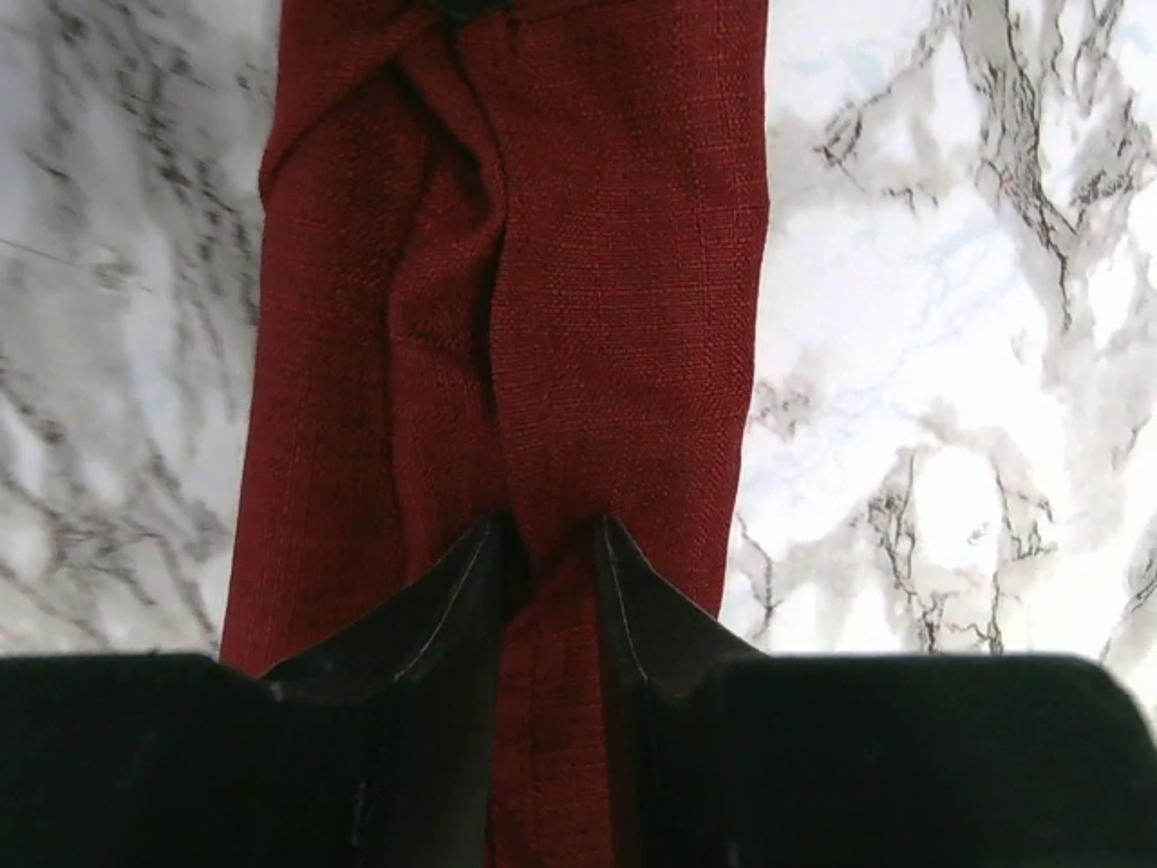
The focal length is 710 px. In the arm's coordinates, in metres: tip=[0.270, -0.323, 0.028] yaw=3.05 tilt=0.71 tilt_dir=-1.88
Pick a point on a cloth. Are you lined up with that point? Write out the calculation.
Cloth: at (516, 199)
Where the gripper would land, going straight down: (553, 531)
Offset right in the picture ≈ -0.007 m
Offset up in the picture ≈ 0.067 m
Picture right, in the arm's axes = (cos(yaw), sin(yaw)) = (cos(3.05), sin(3.05)) = (-0.996, 0.091)
Picture up, in the arm's axes = (-sin(yaw), cos(yaw)) = (-0.091, -0.996)
Move = offset right × picture right + offset up × picture up = -0.007 × (-0.996, 0.091) + 0.067 × (-0.091, -0.996) = (0.001, -0.067) m
New position = tip + move = (0.270, -0.323) + (0.001, -0.067) = (0.271, -0.390) m
Length of the move = √(0.001² + (-0.067)²) = 0.067 m
Lined up (within 0.02 m)? 0.067 ≥ 0.02, so no
